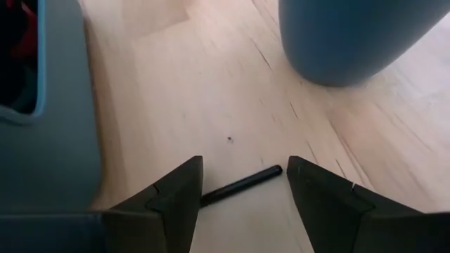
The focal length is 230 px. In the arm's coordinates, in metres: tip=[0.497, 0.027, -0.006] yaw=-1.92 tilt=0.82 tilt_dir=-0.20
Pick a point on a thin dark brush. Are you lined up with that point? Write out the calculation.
Thin dark brush: pixel (242, 184)
Spot straight below the gripper: (247, 168)
Error right in the picture ≈ -0.002 m
Error up in the picture ≈ -0.008 m
Picture right, in the arm's axes = (cos(yaw), sin(yaw)) = (cos(-1.92), sin(-1.92)) = (-0.342, -0.940)
Picture up, in the arm's axes = (-sin(yaw), cos(yaw)) = (0.940, -0.342)
Move = error right * picture right + error up * picture up = -0.002 * (-0.342, -0.940) + (-0.008) * (0.940, -0.342) = (-0.007, 0.005) m
Target = tip + move = (0.497, 0.027) + (-0.007, 0.005) = (0.490, 0.032) m
Length of the move = sqrt((-0.007)^2 + 0.005^2) = 0.009 m
Lined up (within 0.02 m)? 0.009 < 0.02, so yes
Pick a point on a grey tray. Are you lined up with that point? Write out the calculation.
Grey tray: pixel (42, 119)
Spot straight below the gripper: (247, 168)
Error right in the picture ≈ -0.075 m
Error up in the picture ≈ 0.010 m
Picture right, in the arm's axes = (cos(yaw), sin(yaw)) = (cos(-1.92), sin(-1.92)) = (-0.342, -0.940)
Picture up, in the arm's axes = (-sin(yaw), cos(yaw)) = (0.940, -0.342)
Move = error right * picture right + error up * picture up = -0.075 * (-0.342, -0.940) + 0.010 * (0.940, -0.342) = (0.035, 0.067) m
Target = tip + move = (0.497, 0.027) + (0.035, 0.067) = (0.532, 0.094) m
Length of the move = sqrt(0.035^2 + 0.067^2) = 0.076 m
Lined up (within 0.02 m)? 0.076 >= 0.02, so no
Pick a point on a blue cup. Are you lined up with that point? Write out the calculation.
Blue cup: pixel (344, 35)
Spot straight below the gripper: (247, 168)
Error right in the picture ≈ 0.043 m
Error up in the picture ≈ 0.040 m
Picture right, in the arm's axes = (cos(yaw), sin(yaw)) = (cos(-1.92), sin(-1.92)) = (-0.342, -0.940)
Picture up, in the arm's axes = (-sin(yaw), cos(yaw)) = (0.940, -0.342)
Move = error right * picture right + error up * picture up = 0.043 * (-0.342, -0.940) + 0.040 * (0.940, -0.342) = (0.023, -0.054) m
Target = tip + move = (0.497, 0.027) + (0.023, -0.054) = (0.520, -0.027) m
Length of the move = sqrt(0.023^2 + (-0.054)^2) = 0.059 m
Lined up (within 0.02 m)? 0.059 >= 0.02, so no
